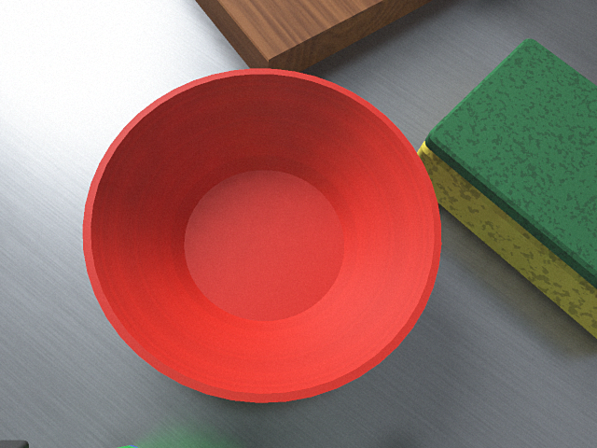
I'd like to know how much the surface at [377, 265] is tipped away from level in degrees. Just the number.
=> 45
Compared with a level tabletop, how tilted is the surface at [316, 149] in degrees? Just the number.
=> 45
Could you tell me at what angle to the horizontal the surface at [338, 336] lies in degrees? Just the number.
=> 46
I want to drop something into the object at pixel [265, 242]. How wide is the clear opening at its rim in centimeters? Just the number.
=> 9.0
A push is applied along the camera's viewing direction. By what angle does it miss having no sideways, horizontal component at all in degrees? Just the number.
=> 22
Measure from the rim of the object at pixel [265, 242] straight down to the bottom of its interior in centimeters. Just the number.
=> 2.2
